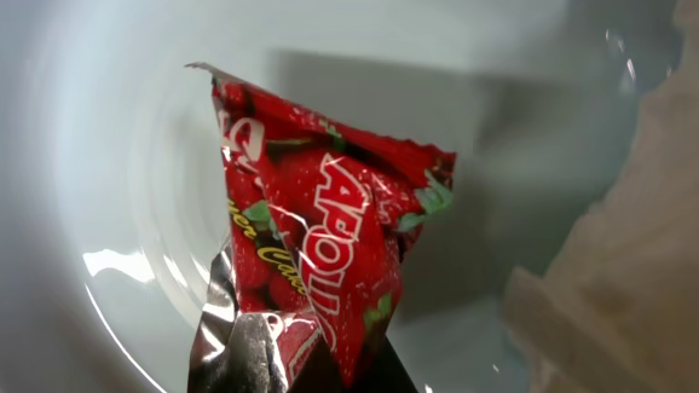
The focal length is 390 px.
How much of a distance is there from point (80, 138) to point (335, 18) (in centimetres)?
7.2

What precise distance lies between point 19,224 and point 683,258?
0.170m

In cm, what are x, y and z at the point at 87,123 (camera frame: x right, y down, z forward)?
(-6.7, -1.9, 10.1)

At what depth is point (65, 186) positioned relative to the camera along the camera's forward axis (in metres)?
0.102

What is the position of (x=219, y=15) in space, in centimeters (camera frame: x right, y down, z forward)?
(-3.2, -4.5, 9.7)

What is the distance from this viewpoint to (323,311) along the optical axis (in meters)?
0.072

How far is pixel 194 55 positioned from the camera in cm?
9.9

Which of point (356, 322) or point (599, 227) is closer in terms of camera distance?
point (356, 322)

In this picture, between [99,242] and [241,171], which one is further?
[99,242]

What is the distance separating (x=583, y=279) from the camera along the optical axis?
0.102 meters

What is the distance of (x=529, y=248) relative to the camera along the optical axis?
0.102m

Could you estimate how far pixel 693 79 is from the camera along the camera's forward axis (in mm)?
97

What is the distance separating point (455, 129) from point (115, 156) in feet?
0.288

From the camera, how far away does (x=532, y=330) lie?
0.341 feet

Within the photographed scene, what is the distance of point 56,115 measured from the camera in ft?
0.326

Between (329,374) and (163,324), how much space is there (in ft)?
0.210
